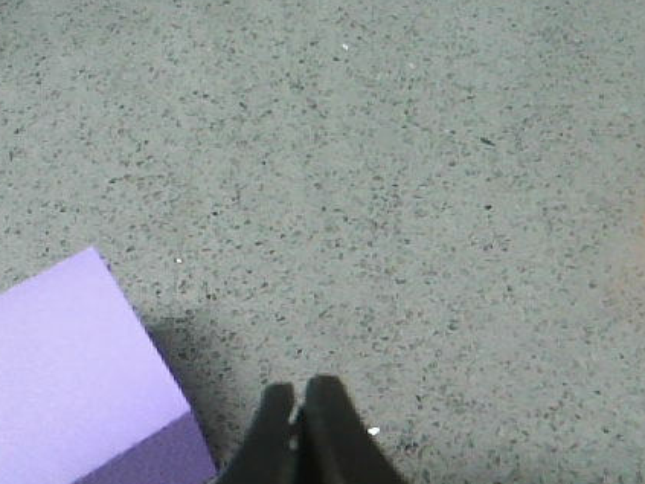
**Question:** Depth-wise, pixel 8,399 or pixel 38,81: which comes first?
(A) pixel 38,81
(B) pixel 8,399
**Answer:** B

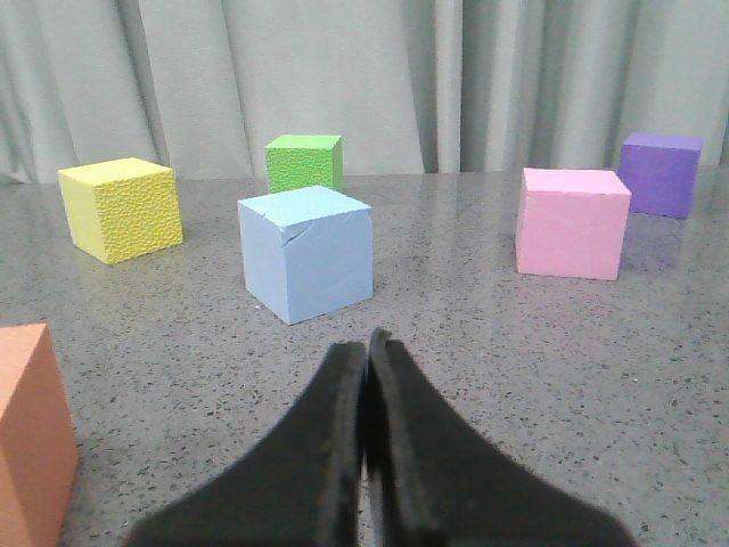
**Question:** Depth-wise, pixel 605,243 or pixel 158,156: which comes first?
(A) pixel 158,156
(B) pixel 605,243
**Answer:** B

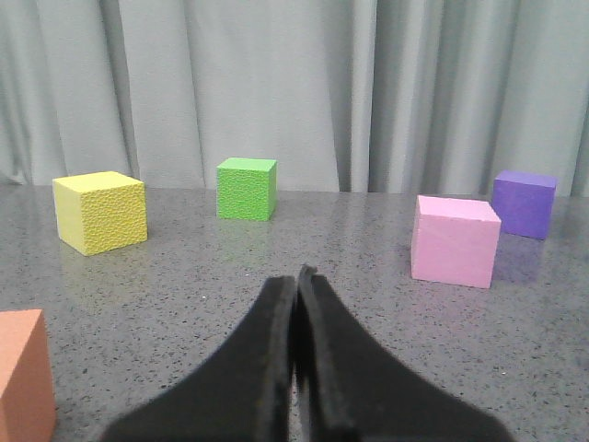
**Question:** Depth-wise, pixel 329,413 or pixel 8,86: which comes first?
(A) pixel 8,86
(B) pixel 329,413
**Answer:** B

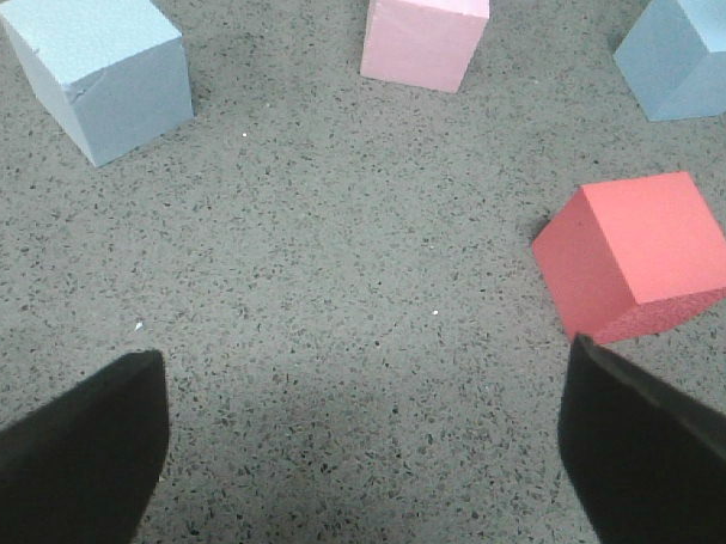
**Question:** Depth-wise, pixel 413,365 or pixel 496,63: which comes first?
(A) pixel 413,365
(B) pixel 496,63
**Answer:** A

